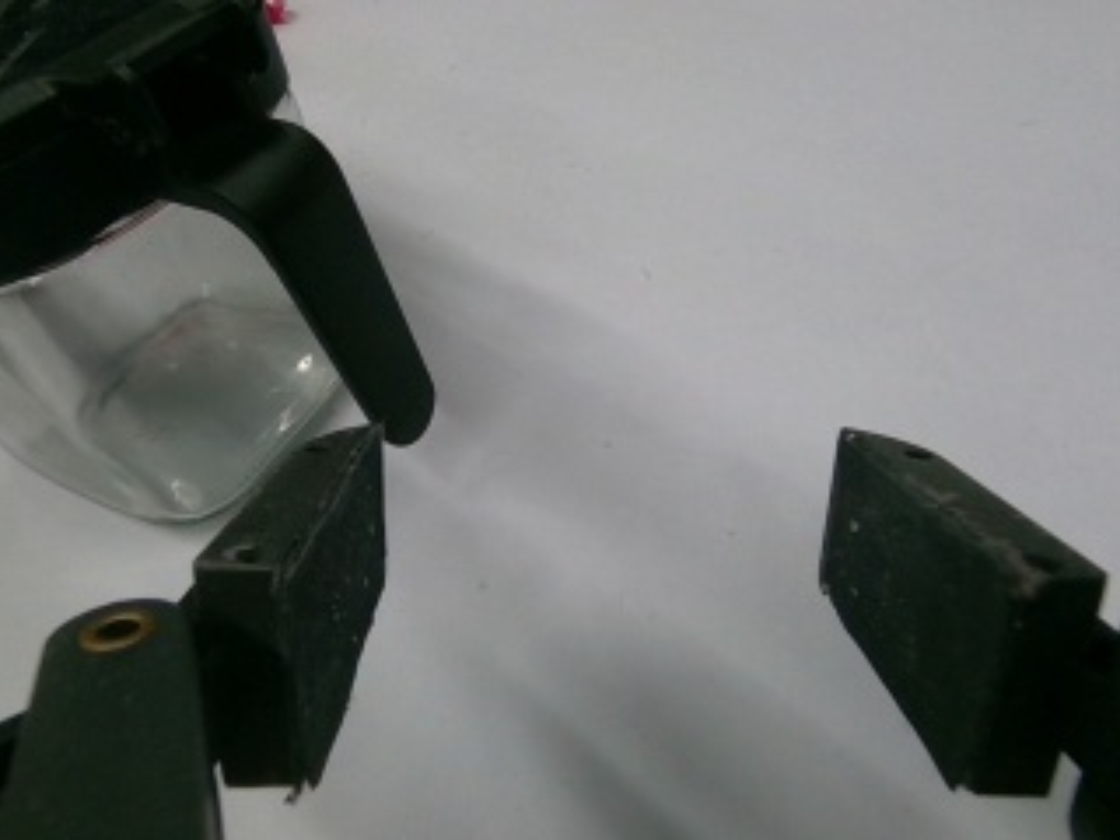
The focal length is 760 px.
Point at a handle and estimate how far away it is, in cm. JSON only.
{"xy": [257, 173], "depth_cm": 10.6}
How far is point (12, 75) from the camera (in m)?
0.103
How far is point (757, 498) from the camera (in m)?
0.147
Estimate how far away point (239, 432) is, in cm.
17.6
